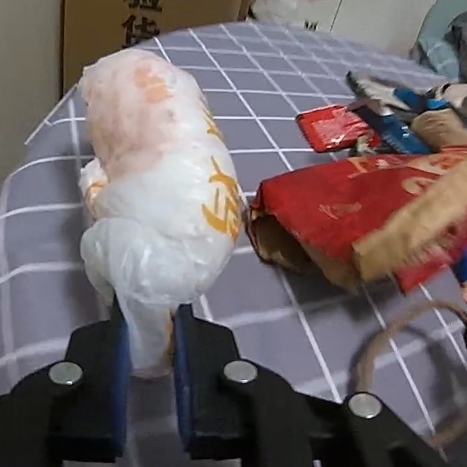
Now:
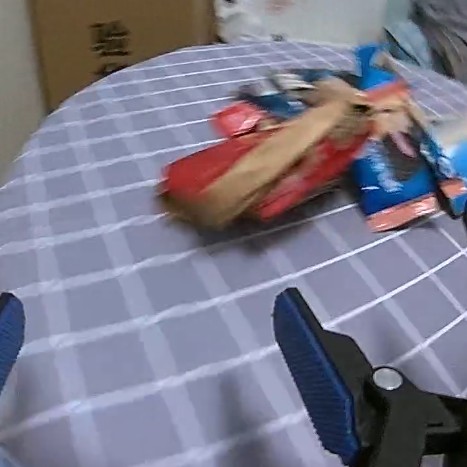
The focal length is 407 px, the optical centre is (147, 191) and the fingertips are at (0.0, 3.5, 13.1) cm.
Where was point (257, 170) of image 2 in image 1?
[411, 232]
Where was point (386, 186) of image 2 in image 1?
out of view
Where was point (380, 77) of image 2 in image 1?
out of view
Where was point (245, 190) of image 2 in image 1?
[397, 257]
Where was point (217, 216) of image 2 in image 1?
[349, 276]
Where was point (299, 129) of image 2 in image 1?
[454, 187]
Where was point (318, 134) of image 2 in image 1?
out of view
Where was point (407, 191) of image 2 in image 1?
out of view
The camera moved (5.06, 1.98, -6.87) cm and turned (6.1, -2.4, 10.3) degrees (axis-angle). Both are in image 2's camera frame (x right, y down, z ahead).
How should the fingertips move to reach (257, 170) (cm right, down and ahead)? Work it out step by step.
Same point in image 1: (411, 232)
Lens distortion: too large to triangulate
Estimated depth ≈ 18.7 cm
Right of the camera ≈ 5.2 cm
Down from the camera ≈ -1.0 cm
From the fingertips = (right, down, depth) - fingertips = (5.2, -1.0, 18.7) - (0.0, 3.5, 13.1) = (5.2, -4.5, 5.6) cm
Is that point where the fingertips would close? no
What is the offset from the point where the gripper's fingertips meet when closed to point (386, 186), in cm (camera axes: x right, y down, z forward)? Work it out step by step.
Same point in image 1: out of view, so can't triangulate
Estimated depth ≈ 22.0 cm
Right of the camera ≈ 14.8 cm
Down from the camera ≈ -0.3 cm
From the fingertips = (right, down, depth) - fingertips = (14.8, -0.3, 22.0) - (0.0, 3.5, 13.1) = (14.8, -3.8, 8.9) cm
Is that point where the fingertips would close? no
